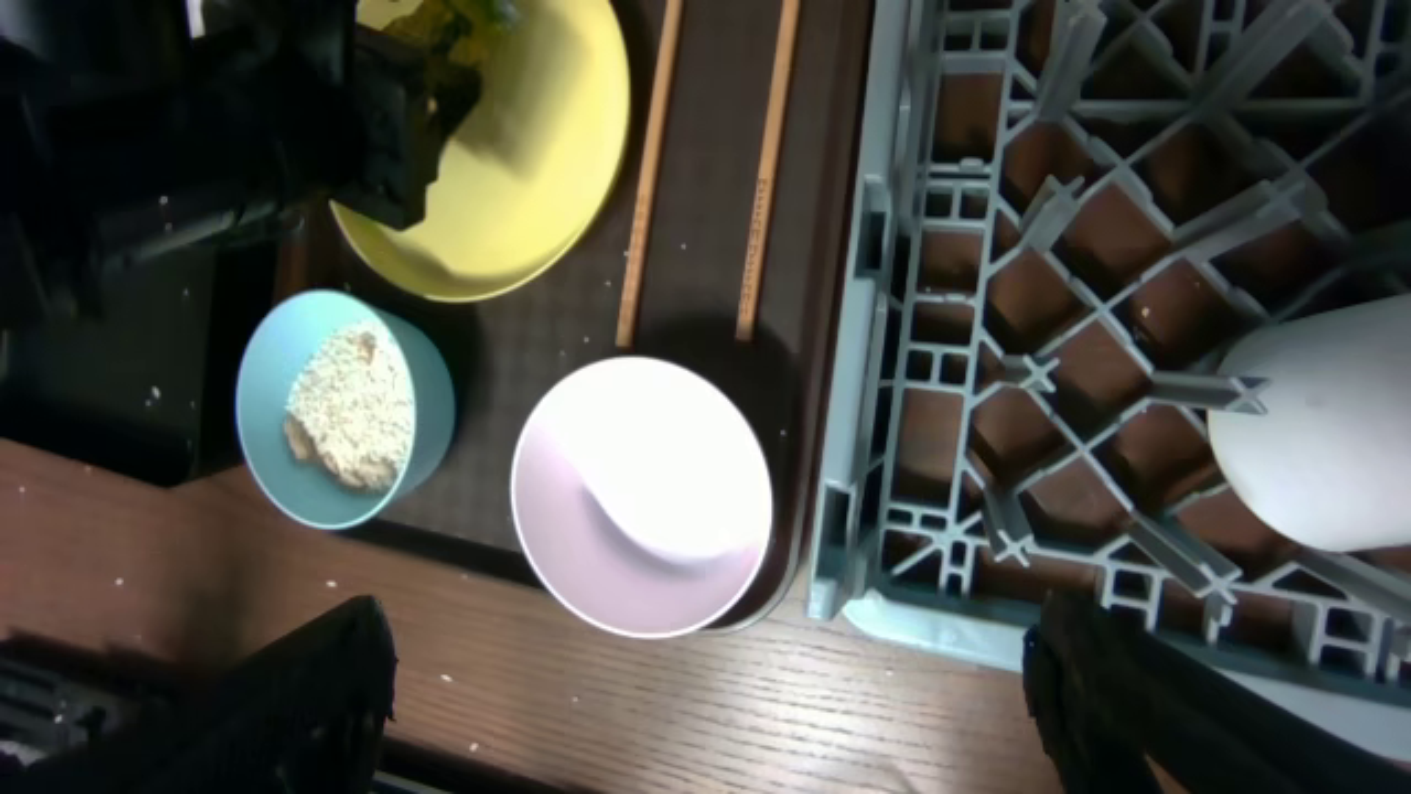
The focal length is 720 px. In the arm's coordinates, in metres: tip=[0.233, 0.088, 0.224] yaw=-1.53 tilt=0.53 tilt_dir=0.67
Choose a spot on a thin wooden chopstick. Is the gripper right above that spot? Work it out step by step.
Thin wooden chopstick: pixel (658, 111)
Where the gripper would land: (845, 500)
Offset right in the image: about -0.100 m
Offset up in the image: about 0.167 m
Image right, in the arm's axes = (cos(yaw), sin(yaw)) = (cos(-1.53), sin(-1.53)) = (0.041, -0.999)
Image up, in the arm's axes = (-sin(yaw), cos(yaw)) = (0.999, 0.041)
Move = offset right * image right + offset up * image up = -0.100 * (0.041, -0.999) + 0.167 * (0.999, 0.041) = (0.163, 0.107) m
Goal = tip + move = (0.233, 0.088) + (0.163, 0.107) = (0.396, 0.195) m
Length of the move = sqrt(0.163^2 + 0.107^2) = 0.195 m
Lined up (within 0.02 m)? 0.195 >= 0.02, so no
